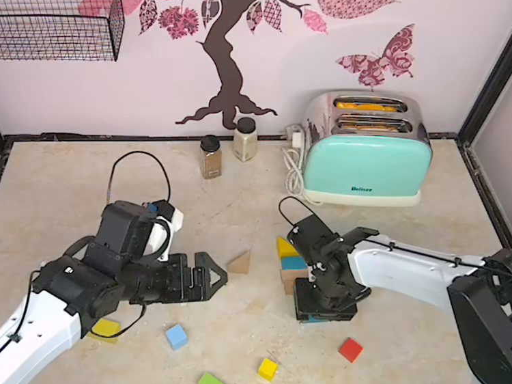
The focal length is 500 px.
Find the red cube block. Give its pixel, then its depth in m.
(349, 348), 0.892 m
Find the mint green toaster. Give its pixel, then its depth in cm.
(363, 149), 99.2 cm
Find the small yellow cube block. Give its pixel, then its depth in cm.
(268, 369), 85.9 cm
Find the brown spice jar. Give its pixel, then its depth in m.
(212, 160), 1.128 m
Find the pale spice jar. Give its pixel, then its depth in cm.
(245, 139), 113.6 cm
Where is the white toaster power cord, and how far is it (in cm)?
(295, 136), 109.2 cm
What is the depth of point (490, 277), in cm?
53.8
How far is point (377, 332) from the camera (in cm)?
91.8
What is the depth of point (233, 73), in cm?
115.0
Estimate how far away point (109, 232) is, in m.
0.602
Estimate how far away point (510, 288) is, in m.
0.540
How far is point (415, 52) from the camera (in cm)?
110.6
